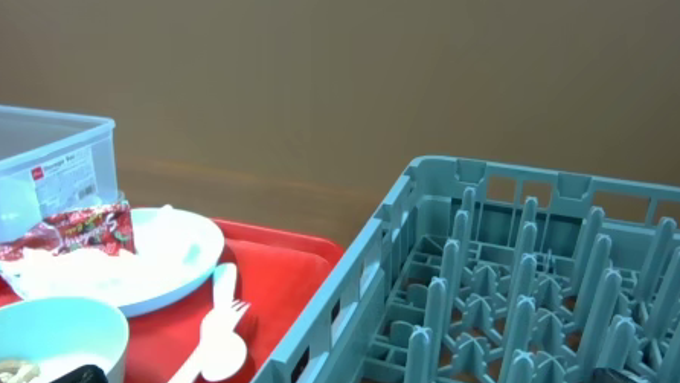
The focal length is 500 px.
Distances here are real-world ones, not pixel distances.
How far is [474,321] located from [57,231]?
1.211 ft

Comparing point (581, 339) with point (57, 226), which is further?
point (57, 226)

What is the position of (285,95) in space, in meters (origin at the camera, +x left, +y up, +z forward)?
(0.071, 0.126, 0.656)

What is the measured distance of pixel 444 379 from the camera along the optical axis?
327 mm

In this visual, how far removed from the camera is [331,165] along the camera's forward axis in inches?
26.42

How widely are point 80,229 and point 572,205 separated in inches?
17.86

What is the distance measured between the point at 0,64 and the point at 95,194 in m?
0.41

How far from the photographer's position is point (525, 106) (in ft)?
1.85

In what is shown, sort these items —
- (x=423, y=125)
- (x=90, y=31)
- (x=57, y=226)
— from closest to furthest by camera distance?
(x=57, y=226), (x=423, y=125), (x=90, y=31)

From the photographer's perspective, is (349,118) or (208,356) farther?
(349,118)

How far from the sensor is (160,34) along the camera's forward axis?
684 millimetres

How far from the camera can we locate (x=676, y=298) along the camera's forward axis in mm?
367

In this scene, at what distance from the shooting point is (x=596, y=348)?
346 millimetres

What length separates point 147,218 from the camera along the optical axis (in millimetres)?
533

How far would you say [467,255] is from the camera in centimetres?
44.7

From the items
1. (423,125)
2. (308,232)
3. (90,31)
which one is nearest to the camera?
(308,232)

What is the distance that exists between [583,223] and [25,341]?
47.0cm

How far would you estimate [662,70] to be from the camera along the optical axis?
0.51m

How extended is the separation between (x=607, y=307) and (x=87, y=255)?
425 mm

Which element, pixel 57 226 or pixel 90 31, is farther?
pixel 90 31

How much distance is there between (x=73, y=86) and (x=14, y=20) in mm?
128

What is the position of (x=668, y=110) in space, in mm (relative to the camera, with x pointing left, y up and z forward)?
(-349, 86, 519)

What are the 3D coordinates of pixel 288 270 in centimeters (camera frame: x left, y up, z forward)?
(4.9, -7.7, 47.5)
